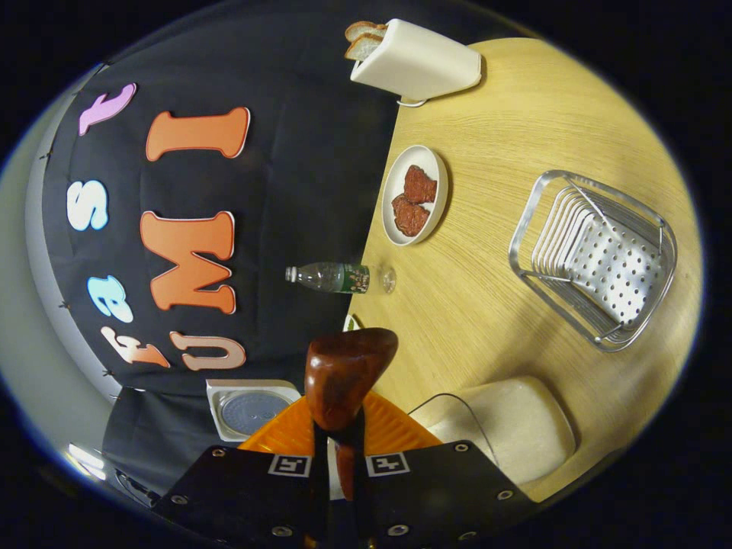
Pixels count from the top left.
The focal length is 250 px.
### Assess if the spot at pixel (438,171) is at a larger distance from the camera than the wooden spoon at (345,377). Format: JSON
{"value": true}

### What is the distance between the camera and the spot at pixel (223,284) (m)? Format: JSON
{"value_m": 0.628}

### Tell me the distance from the viewpoint to the spot at pixel (312,361). (in m) Format: JSON
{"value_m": 0.082}

### The spot at pixel (410,407) vs the spot at pixel (467,157), which is nearer the lens? Format: JSON
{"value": "spot at pixel (467,157)"}

### Distance from the spot at pixel (223,284) to the wooden spoon at (345,377) (m)? Format: JSON
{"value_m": 0.683}

### Determine whether the spot at pixel (495,335) is positioned farther from the camera than the spot at pixel (170,429). Format: JSON
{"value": false}

### I'm wondering how far the spot at pixel (467,157) is from the spot at pixel (495,335). (in m) Format: JSON
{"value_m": 0.274}

